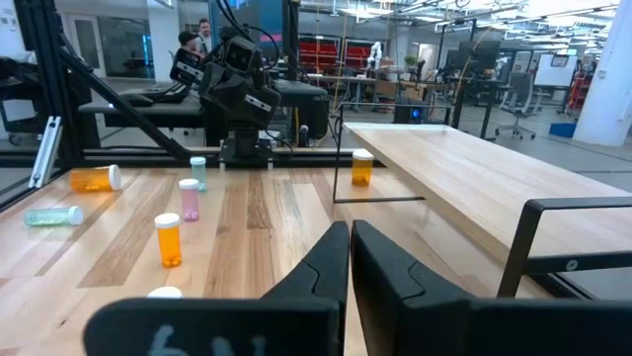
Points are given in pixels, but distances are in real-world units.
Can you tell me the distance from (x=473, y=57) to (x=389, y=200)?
146.94 inches

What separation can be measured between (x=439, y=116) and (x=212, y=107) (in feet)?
11.957

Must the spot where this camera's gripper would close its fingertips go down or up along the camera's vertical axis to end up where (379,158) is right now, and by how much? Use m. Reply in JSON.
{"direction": "up", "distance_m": 0.044}

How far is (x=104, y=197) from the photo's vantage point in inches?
21.58

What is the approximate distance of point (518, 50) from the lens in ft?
12.856

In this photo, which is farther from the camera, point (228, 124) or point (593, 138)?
point (593, 138)

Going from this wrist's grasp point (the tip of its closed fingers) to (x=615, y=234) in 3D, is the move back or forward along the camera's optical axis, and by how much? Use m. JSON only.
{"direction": "forward", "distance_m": 0.107}

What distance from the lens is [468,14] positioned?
3.903 m

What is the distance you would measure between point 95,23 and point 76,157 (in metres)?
3.870

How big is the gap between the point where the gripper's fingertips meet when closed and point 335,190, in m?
0.500

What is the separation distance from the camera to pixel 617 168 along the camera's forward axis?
3.228m

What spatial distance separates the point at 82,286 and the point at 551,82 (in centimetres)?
502.1

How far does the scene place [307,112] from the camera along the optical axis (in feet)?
4.026

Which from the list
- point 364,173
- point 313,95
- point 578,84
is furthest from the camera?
point 578,84

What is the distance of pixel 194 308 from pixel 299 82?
1.312 m

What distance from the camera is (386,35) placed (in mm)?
3946

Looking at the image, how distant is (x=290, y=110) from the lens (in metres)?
1.222

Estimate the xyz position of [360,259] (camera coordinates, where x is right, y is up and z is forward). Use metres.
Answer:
(0.011, -0.021, 0.086)

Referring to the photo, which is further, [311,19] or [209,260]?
[311,19]

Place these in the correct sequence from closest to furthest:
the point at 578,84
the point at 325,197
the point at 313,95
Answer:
the point at 325,197 < the point at 313,95 < the point at 578,84

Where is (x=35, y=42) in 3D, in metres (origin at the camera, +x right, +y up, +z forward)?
(-0.515, 0.249, 0.572)

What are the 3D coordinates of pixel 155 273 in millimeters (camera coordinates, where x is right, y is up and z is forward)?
(-193, -109, 372)

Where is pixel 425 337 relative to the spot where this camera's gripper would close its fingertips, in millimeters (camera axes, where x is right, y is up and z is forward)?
(5, -5, -61)

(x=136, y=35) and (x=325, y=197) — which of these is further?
(x=136, y=35)

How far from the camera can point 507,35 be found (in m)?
3.962

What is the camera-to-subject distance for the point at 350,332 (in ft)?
1.017

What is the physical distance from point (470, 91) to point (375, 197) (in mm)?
3830
